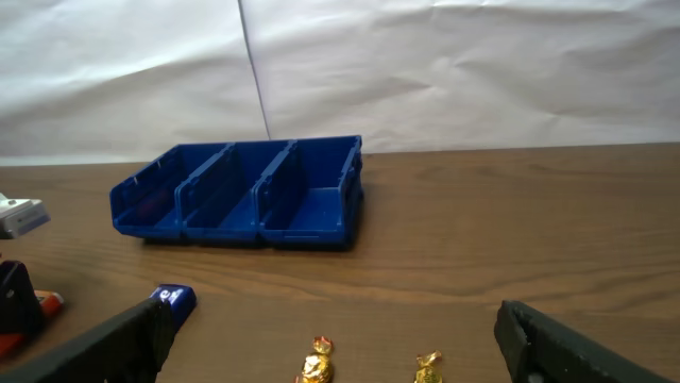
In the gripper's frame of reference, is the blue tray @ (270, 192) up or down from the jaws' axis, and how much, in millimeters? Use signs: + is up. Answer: -113
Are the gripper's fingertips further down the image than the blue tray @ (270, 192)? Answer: yes
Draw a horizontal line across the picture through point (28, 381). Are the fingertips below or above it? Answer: above
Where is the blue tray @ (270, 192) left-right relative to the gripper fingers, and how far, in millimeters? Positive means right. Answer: -83
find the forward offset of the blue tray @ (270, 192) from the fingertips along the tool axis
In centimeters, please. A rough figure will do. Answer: 28
